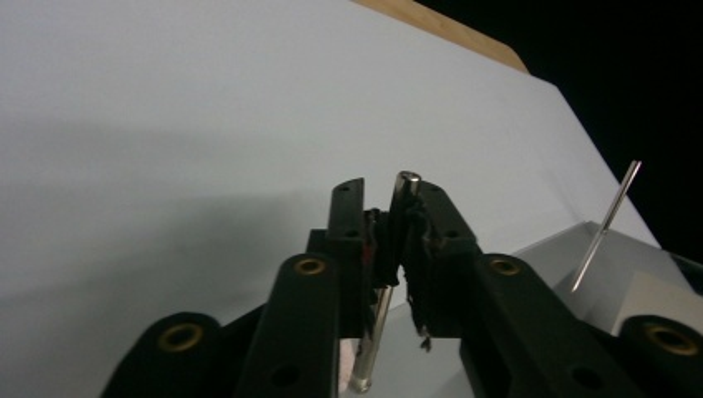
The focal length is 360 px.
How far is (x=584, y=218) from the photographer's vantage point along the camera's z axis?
0.342 m

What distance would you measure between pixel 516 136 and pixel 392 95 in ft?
0.541

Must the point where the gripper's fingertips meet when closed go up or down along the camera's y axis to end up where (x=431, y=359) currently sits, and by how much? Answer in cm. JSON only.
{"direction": "down", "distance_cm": 5.5}

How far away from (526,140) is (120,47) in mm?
336

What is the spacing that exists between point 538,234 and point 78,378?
26.8cm

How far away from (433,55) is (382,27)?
60mm

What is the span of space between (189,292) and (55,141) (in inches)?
2.27

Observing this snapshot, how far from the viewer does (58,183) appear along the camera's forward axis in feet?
0.319

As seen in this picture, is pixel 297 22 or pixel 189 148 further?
pixel 297 22

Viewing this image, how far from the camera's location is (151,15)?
0.144 meters

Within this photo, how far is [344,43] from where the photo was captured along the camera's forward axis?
22.5cm

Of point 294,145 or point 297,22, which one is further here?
point 297,22

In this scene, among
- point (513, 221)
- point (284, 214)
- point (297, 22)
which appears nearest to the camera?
point (284, 214)

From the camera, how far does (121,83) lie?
122 millimetres

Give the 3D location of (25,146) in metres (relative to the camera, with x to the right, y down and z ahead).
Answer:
(-0.089, -0.014, 0.097)

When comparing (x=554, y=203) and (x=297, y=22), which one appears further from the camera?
(x=554, y=203)

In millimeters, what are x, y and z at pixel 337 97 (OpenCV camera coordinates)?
(-8, -55, 194)

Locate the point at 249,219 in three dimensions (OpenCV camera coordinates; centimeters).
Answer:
(-3.6, 0.7, 12.7)

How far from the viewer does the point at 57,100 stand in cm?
10.7

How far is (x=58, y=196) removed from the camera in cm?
9.6

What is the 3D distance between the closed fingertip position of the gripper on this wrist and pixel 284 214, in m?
0.042

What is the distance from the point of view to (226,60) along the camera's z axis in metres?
0.157

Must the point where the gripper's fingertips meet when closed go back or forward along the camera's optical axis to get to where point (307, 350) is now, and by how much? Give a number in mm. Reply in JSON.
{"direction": "back", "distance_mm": 62}

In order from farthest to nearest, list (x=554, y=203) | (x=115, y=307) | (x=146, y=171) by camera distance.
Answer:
(x=554, y=203) > (x=146, y=171) > (x=115, y=307)

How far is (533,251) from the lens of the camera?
244 millimetres

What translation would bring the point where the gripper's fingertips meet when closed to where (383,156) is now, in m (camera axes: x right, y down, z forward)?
(0.008, -0.030, 0.080)
